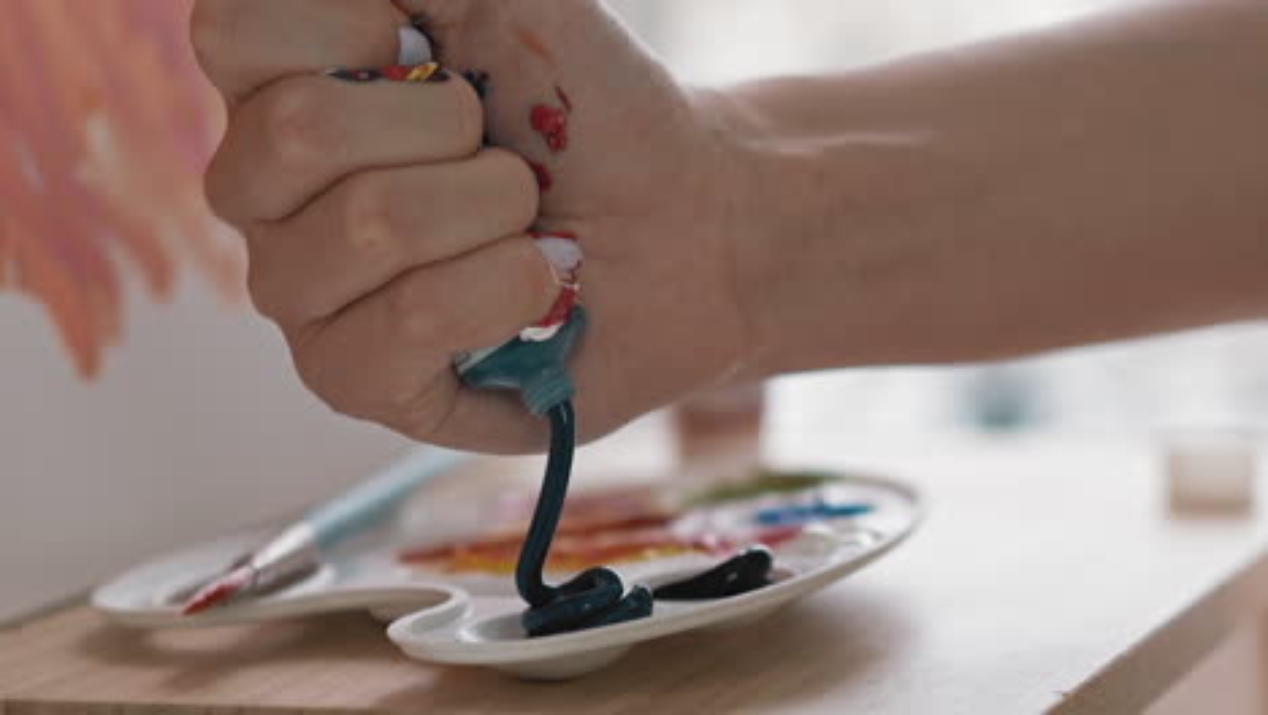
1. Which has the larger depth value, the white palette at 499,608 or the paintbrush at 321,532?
Probably the paintbrush.
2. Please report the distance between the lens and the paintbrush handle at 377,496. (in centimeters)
Roughly 67.3 centimeters.
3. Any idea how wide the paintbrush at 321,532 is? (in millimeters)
About 11 millimeters across.
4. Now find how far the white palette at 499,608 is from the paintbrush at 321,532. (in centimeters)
About 9.7 centimeters, straight-line.
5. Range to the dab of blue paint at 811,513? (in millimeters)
Somewhere near 632 millimeters.
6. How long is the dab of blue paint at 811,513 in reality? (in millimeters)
Around 31 millimeters long.
